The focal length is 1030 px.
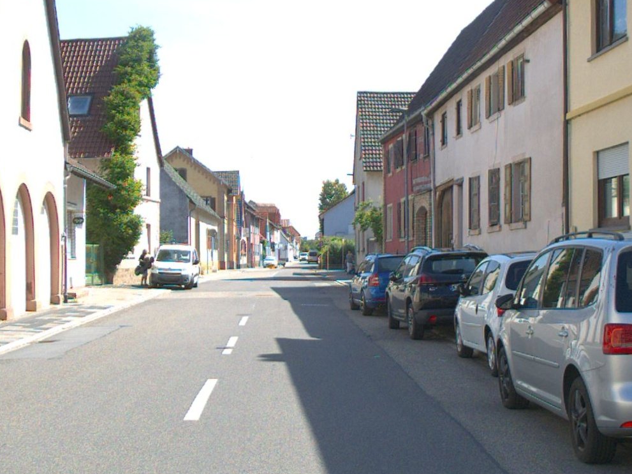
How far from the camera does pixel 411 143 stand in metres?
39.2

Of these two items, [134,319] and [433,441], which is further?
[134,319]

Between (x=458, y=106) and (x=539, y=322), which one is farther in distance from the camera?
(x=458, y=106)

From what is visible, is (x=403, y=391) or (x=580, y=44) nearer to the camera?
(x=403, y=391)

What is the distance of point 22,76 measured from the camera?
23.7 m

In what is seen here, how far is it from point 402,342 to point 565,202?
5.77 m

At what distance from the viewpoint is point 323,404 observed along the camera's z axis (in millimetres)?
10357

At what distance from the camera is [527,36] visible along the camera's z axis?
23.8m

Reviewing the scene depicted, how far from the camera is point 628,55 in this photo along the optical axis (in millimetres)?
17541

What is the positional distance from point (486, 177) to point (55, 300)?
40.9ft

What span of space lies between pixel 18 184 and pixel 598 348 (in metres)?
18.4

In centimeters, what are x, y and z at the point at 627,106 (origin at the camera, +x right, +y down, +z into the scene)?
(527, -210, 1766)

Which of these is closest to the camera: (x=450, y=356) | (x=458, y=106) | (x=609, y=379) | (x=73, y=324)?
(x=609, y=379)

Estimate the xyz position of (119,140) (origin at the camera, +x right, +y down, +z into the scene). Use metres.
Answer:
(-8.54, -4.00, 44.49)

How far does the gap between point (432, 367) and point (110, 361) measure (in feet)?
14.6

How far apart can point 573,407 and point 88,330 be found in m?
13.9

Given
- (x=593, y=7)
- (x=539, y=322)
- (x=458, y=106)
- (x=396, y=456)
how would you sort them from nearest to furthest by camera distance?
(x=396, y=456)
(x=539, y=322)
(x=593, y=7)
(x=458, y=106)

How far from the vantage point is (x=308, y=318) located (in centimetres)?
2366

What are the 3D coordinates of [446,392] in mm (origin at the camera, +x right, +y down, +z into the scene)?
(1455, 1649, 11545)

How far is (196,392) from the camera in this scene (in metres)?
11.0

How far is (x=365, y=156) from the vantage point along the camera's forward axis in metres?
59.2

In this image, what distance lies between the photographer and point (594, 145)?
19.2 meters

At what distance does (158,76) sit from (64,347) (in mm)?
32951
